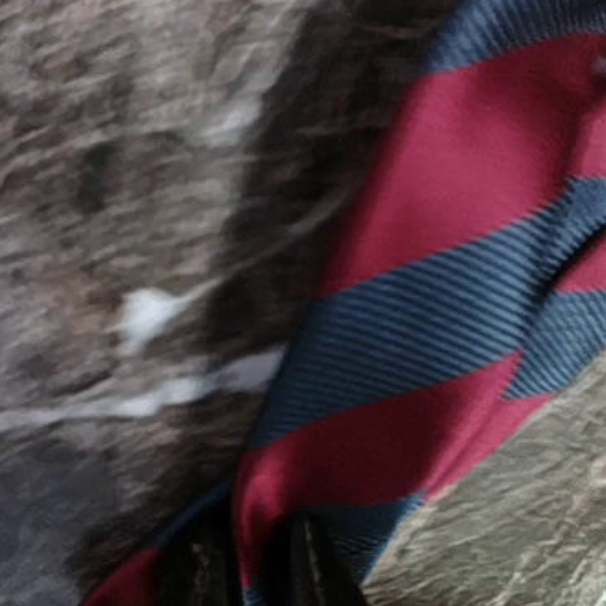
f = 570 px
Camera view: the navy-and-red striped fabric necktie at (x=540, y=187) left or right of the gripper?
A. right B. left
A.

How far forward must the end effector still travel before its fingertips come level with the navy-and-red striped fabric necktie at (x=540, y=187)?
0.8 centimeters

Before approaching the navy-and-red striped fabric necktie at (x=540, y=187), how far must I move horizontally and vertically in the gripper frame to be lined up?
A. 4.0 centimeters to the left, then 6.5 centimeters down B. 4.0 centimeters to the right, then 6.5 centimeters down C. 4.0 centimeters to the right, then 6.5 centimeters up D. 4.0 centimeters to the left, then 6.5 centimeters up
C.

